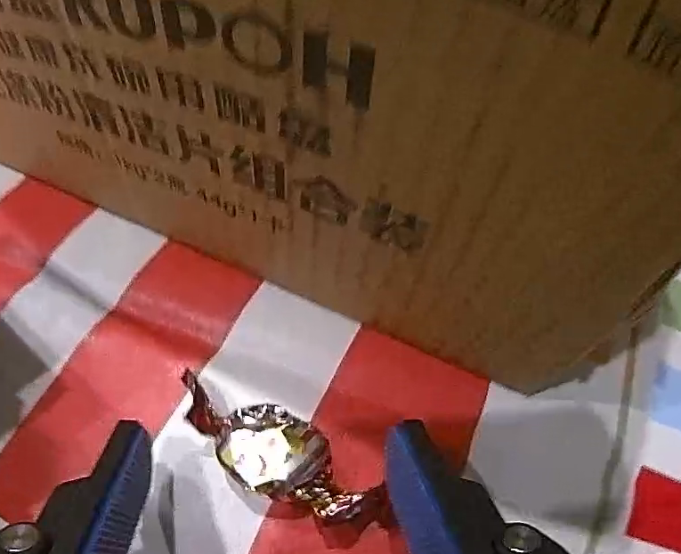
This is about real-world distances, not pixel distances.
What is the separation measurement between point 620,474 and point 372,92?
0.130 metres

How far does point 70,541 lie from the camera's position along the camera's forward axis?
7.4 cm

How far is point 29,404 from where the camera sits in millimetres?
137

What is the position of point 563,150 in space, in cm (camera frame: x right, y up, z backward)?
(3.8, 2.1, -8.6)

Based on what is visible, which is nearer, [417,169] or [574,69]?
[574,69]

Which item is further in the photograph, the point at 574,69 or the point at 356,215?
the point at 356,215

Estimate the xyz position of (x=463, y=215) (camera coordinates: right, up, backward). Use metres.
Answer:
(0.025, 0.012, -0.109)

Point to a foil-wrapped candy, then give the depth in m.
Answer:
[270,455], 0.121 m

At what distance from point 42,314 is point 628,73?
0.163 m

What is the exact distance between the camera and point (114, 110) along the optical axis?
0.125 meters

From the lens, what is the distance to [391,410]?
148 millimetres

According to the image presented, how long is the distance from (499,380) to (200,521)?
9.1 cm

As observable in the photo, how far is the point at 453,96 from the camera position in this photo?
87mm

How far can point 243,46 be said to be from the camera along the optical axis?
0.095m

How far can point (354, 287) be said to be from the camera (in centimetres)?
14.6

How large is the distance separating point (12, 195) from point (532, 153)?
17.4cm

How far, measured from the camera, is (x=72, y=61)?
0.377 ft

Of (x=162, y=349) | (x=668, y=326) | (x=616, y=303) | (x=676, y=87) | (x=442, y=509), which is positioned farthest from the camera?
(x=668, y=326)
